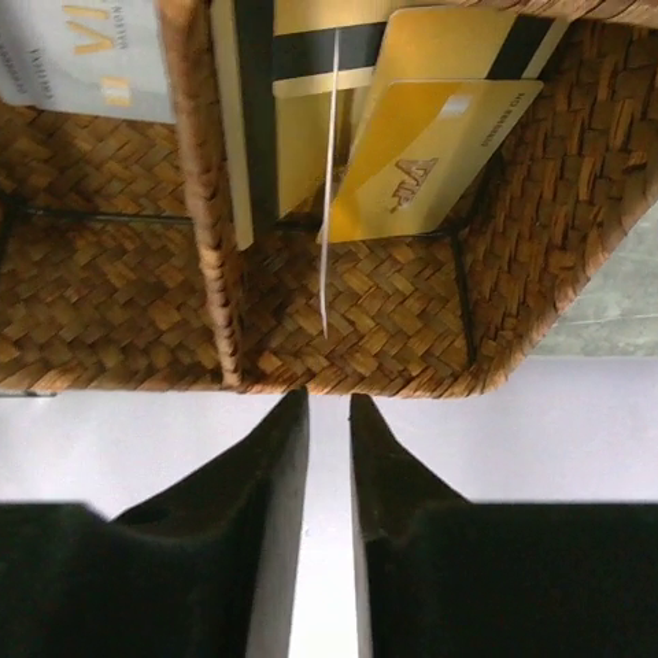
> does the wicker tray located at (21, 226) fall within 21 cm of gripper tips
yes
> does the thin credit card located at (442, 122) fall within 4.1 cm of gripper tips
no
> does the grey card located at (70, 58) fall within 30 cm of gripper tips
yes
